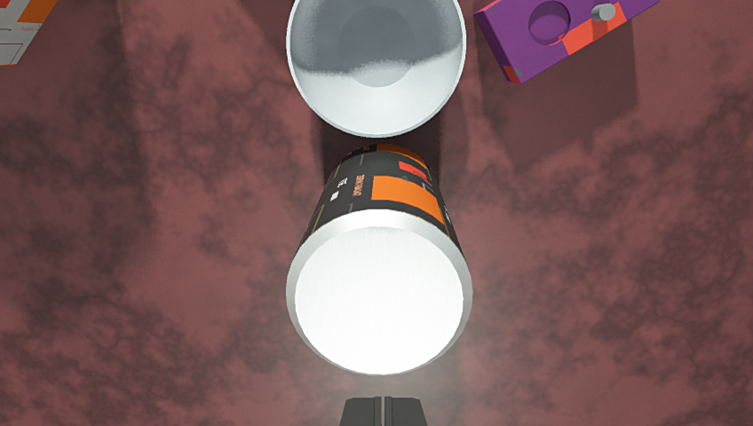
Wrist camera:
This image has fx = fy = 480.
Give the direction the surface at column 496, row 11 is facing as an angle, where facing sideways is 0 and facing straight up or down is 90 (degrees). 90 degrees
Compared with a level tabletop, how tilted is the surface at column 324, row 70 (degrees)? 36 degrees
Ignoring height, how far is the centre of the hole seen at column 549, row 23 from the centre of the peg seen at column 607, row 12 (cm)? 2.2 centimetres
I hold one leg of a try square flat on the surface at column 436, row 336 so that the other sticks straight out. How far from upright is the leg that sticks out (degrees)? 0 degrees
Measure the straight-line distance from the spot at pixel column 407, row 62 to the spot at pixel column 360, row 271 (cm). 13.6 centimetres
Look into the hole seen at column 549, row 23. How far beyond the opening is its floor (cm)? 0.3 centimetres
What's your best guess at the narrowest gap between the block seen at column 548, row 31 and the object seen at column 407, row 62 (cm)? 1.0 centimetres
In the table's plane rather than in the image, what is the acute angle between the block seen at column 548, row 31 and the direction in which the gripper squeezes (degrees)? 32 degrees
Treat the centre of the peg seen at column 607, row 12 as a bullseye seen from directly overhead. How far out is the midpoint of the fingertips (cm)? 14.2 centimetres
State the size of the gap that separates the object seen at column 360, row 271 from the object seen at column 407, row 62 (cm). 0.8 centimetres
